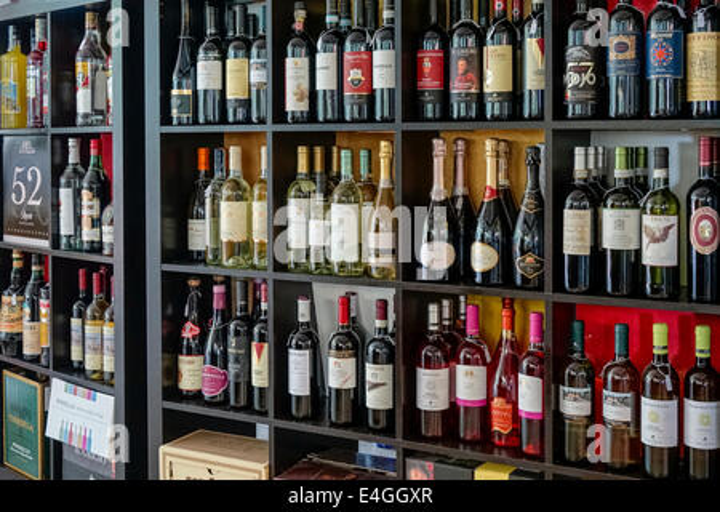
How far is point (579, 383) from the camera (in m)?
1.913
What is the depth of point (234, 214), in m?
2.379
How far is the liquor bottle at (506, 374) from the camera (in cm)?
206.4
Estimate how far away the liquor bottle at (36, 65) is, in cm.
290.8
